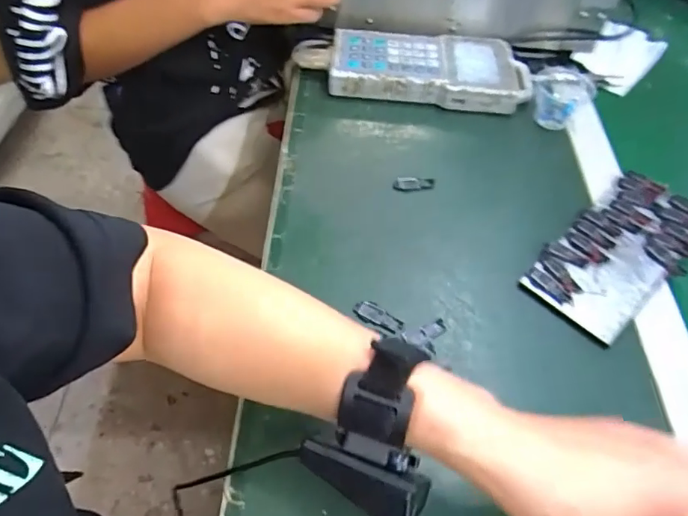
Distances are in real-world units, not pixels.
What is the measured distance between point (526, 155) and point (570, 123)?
0.081 m

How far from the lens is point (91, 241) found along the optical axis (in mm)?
267

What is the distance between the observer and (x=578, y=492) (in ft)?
0.729

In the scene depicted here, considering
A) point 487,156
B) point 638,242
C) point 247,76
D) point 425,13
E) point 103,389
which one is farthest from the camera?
point 103,389

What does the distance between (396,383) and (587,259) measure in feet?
0.867

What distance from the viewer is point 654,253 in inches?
17.14

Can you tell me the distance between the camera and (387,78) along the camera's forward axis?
53.9 cm

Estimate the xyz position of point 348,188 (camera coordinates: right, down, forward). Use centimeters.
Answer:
(0.4, -6.5, 47.2)

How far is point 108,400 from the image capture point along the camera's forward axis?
106.8cm

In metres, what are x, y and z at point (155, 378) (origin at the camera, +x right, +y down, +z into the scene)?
(-0.410, 0.263, 1.099)

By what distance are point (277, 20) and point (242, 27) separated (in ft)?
0.414

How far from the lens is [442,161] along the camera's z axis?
497mm

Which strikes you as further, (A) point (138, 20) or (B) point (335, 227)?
(A) point (138, 20)

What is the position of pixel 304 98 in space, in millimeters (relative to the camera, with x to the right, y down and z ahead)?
(-43, -177, 558)

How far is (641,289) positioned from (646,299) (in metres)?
0.010

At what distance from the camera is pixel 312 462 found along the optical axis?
28.6 centimetres

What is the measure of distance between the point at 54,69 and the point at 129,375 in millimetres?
731

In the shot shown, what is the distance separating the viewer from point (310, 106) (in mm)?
549

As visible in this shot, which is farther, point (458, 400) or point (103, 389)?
point (103, 389)

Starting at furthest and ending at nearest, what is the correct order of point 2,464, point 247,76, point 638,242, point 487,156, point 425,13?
point 247,76
point 425,13
point 487,156
point 638,242
point 2,464

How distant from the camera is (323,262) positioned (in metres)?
0.421

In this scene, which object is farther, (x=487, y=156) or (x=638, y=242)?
(x=487, y=156)

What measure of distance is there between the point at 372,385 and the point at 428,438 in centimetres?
3.6
